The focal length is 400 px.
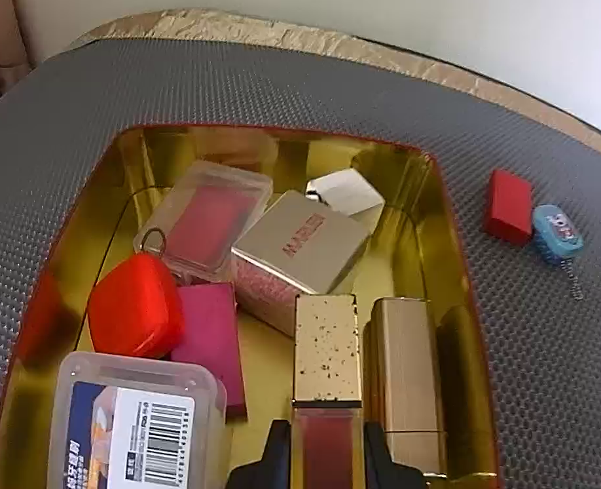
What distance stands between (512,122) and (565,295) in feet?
0.72

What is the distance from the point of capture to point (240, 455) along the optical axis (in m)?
0.16

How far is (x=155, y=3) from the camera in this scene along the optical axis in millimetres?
502

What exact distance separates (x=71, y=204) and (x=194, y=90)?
0.539ft

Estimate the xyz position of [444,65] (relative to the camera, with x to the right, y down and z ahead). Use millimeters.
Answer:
(167, -225, 432)

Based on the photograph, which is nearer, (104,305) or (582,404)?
(104,305)

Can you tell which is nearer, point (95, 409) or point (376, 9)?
point (95, 409)

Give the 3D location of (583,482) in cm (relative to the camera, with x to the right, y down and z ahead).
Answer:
(16.2, 12.7, 15.4)

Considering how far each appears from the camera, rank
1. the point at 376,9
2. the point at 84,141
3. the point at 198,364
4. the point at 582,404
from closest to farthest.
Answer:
1. the point at 198,364
2. the point at 582,404
3. the point at 84,141
4. the point at 376,9

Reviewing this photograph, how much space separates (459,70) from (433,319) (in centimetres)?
37.7

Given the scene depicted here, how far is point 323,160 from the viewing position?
235mm

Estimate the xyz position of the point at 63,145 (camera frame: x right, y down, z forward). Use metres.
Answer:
(-0.206, -0.096, 0.300)

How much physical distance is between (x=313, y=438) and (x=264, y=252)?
0.08 m

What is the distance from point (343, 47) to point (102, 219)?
35.4cm

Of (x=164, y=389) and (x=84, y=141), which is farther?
(x=84, y=141)

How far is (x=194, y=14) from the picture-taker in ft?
1.55

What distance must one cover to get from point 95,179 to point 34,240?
9.6cm

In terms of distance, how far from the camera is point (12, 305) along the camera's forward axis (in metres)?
0.20

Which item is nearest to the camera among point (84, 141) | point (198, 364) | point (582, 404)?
point (198, 364)

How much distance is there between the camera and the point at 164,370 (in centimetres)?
13.7

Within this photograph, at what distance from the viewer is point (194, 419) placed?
0.13m

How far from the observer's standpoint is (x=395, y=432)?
140mm

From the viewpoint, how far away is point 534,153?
1.120 feet
